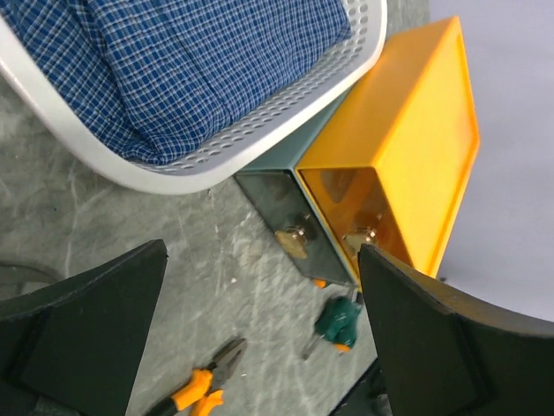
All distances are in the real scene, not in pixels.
Point x=520, y=78 and point x=431, y=188 sit about 50 cm from each other.
Point x=275, y=188 and point x=437, y=290 sit about 22 cm from each other.
Point x=325, y=89 and point x=553, y=238 sit about 65 cm from each other.
The range from the camera to point x=520, y=78 is 64 cm.
Of point x=437, y=290 and point x=325, y=89, the one with the larger depth is point x=325, y=89.
Seen from the camera, point x=431, y=188 lies at a depth of 32 cm.
